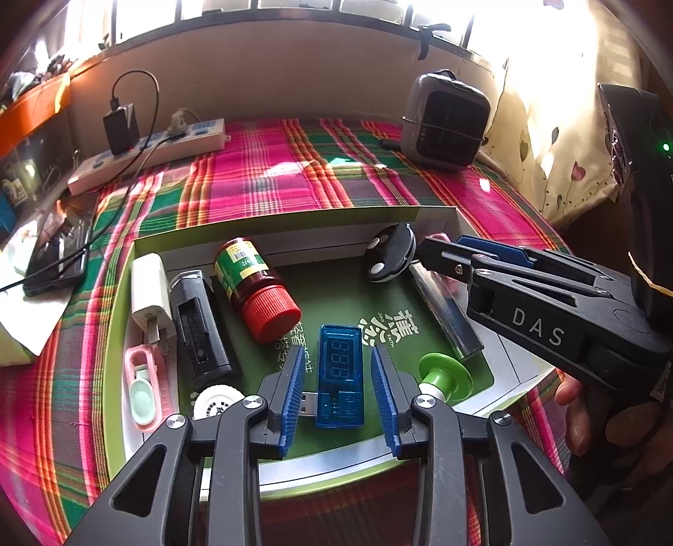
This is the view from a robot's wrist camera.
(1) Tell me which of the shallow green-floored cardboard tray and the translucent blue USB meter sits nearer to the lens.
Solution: The translucent blue USB meter
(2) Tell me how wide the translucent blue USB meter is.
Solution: 2.1 cm
